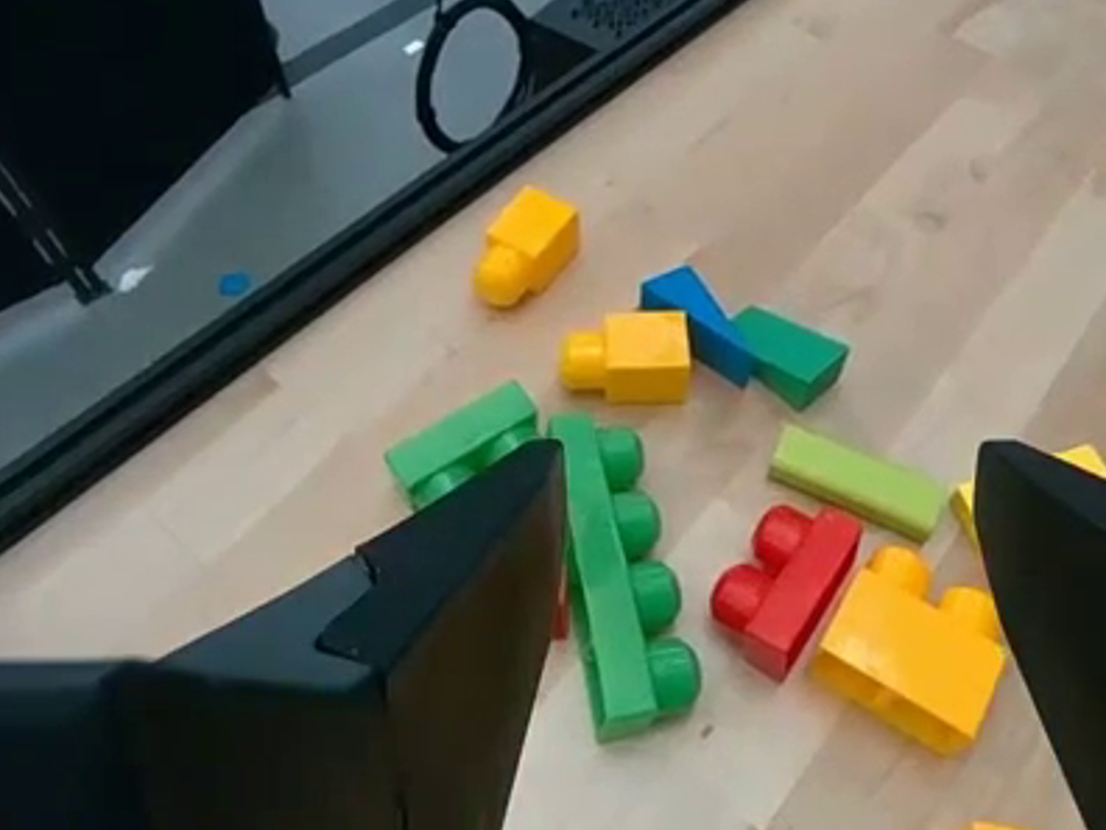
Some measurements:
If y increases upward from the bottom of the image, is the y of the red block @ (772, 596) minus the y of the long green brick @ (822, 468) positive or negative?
negative
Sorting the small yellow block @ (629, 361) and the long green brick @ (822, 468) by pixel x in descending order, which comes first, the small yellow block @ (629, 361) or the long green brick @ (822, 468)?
the long green brick
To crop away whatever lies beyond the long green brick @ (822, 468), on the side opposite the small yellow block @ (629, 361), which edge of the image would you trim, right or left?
right
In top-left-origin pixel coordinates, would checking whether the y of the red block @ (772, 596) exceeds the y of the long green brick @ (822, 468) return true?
yes
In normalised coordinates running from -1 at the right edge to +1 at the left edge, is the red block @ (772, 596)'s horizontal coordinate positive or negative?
negative
